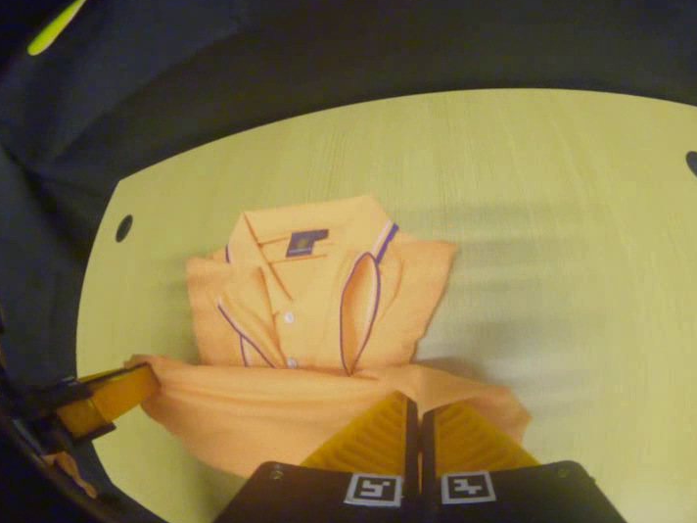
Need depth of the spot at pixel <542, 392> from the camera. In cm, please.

17 cm.

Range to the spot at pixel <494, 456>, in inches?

3 in.

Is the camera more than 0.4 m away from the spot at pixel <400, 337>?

No.

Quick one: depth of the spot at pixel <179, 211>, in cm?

41 cm.

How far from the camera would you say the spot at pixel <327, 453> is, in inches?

3 in.

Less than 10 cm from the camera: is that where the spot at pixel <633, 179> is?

No.

